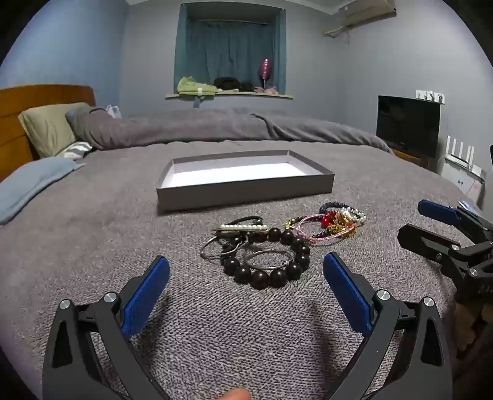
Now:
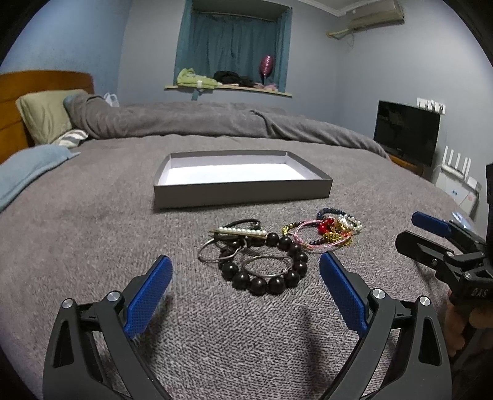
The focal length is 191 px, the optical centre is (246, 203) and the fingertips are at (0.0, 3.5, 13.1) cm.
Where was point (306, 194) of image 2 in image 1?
[308, 189]
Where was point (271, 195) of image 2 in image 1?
[273, 192]
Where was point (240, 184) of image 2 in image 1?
[242, 183]
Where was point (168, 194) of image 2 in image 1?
[171, 195]
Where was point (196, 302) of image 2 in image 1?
[196, 296]
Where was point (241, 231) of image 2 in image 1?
[242, 227]
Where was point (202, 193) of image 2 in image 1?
[205, 194]
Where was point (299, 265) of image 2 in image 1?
[301, 257]
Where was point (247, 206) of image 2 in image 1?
[249, 205]
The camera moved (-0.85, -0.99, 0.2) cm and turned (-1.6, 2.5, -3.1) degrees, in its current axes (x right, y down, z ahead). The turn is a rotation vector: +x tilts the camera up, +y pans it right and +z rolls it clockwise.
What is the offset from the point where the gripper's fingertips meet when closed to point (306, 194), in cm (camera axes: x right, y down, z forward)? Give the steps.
Same point in image 1: (308, 189)
Lens distortion: small
With the camera's turn undone = (308, 189) rotated by (1.6, -2.5, 3.1) degrees = (300, 187)
Disparity in y = 187 - 194 = -7 px, too small to triangulate
Depth by eye ≈ 30.5 cm
Right of the camera ≈ 9.9 cm
Down from the camera ≈ -1.5 cm
Offset = (right, down, depth) - fingertips = (9.9, -1.5, 30.5) - (0.0, 3.5, 13.1) = (9.9, -5.0, 17.4) cm
Between the fingers? no
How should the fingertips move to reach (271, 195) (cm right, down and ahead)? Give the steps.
Same point in image 1: (273, 192)
Lens distortion: small
With the camera's turn undone = (273, 192) rotated by (1.6, -2.5, 3.1) degrees = (265, 188)
Disparity in y = 188 - 195 = -7 px, too small to triangulate
Depth by eye ≈ 28.7 cm
Right of the camera = (x - centre x) × depth / focal length = (271 - 246) × 28.7 / 191 = 3.8 cm
Down from the camera = (y - centre y) × depth / focal length = (195 - 203) × 28.7 / 191 = -1.2 cm
Offset = (right, down, depth) - fingertips = (3.8, -1.2, 28.7) - (0.0, 3.5, 13.1) = (3.8, -4.7, 15.6) cm
Between the fingers? no
